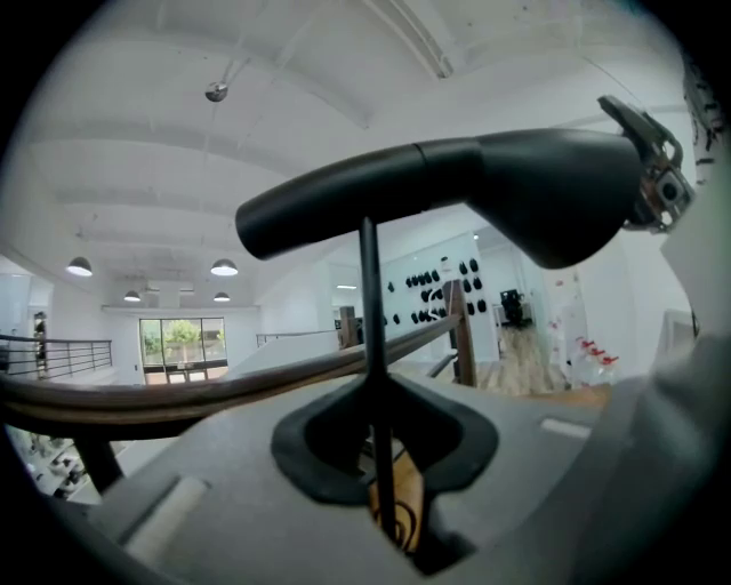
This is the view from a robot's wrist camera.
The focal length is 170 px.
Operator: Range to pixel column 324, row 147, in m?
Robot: The depth is 2.286 m.
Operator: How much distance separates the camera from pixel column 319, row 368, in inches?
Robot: About 14.3 in from the camera.
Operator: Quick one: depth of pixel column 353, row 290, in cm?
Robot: It's 450.0 cm away.
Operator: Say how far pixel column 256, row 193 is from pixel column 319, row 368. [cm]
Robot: About 386.6 cm apart.
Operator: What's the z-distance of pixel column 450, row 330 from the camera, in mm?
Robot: Depth: 1077 mm.
